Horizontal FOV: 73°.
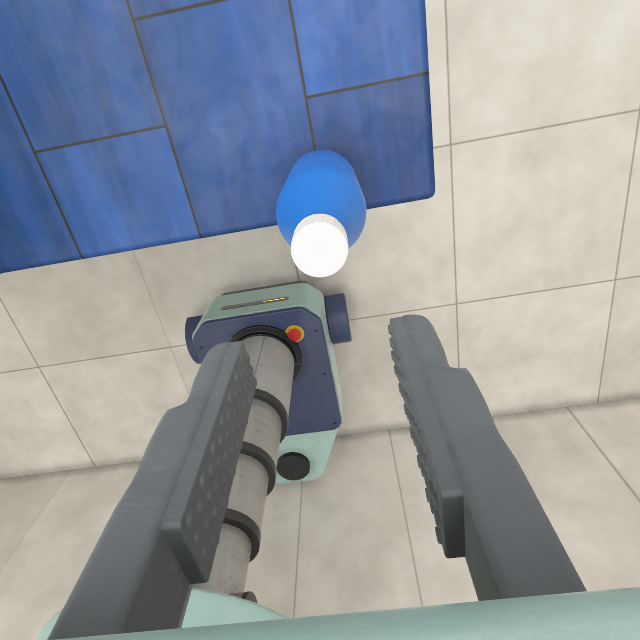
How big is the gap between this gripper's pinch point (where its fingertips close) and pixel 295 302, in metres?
0.923

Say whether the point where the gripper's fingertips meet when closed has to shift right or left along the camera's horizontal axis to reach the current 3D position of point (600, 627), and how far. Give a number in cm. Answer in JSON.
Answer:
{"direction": "right", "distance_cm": 2.1}

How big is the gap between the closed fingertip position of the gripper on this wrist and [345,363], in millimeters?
1259

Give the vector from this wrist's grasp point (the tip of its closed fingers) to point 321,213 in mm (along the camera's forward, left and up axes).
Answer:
(123, -1, 68)

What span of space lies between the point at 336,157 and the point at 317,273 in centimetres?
16.3

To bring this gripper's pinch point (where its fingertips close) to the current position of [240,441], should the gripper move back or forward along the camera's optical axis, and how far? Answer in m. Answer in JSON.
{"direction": "back", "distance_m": 0.032}

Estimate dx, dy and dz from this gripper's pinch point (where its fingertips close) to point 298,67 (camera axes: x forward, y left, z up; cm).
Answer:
(23.5, 1.9, 22.1)

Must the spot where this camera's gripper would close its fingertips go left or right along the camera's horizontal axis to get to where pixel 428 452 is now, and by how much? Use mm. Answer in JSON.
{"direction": "right", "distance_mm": 18}

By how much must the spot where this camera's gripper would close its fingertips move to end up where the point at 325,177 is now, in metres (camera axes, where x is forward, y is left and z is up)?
(0.151, -0.004, 0.098)

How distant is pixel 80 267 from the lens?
124.5 centimetres

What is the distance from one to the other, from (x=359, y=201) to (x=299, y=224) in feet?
0.223

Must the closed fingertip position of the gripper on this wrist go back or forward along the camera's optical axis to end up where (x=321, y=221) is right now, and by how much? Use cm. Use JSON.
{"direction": "forward", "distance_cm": 9.6}

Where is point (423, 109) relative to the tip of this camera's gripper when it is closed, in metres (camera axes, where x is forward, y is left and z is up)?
(0.248, -0.092, 0.191)

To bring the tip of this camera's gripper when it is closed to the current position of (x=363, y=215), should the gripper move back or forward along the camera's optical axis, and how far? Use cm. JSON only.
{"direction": "forward", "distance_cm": 16.6}

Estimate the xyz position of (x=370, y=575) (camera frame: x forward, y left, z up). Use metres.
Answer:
(1.065, -0.125, -0.633)

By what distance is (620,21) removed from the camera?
3.150 feet

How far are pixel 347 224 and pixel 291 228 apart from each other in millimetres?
36

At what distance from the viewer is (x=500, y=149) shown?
3.559 ft

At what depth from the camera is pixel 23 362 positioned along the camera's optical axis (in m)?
1.399

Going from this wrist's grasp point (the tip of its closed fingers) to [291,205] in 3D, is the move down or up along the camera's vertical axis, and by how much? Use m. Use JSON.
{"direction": "up", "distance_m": 0.079}
